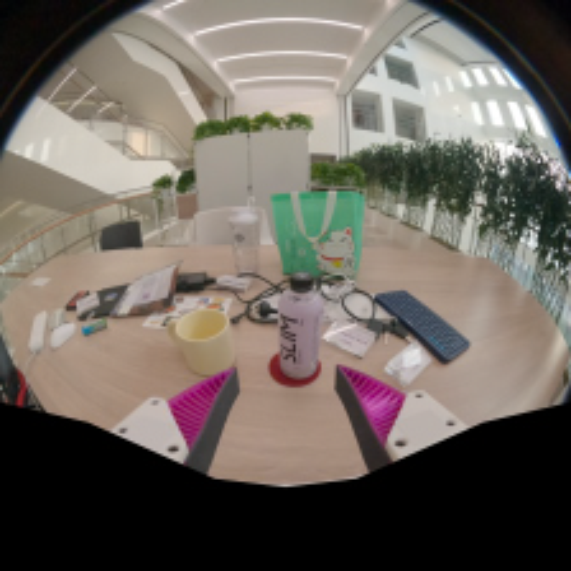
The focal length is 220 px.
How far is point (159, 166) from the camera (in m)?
3.98
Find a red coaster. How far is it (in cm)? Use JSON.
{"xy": [296, 381], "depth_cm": 34.1}
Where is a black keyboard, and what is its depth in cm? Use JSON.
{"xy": [421, 322], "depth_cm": 45.0}
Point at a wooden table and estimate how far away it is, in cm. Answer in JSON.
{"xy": [460, 383], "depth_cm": 28.2}
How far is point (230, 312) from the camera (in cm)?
52.3
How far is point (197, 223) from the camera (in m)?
1.08
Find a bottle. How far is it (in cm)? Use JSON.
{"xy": [302, 325], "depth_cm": 29.9}
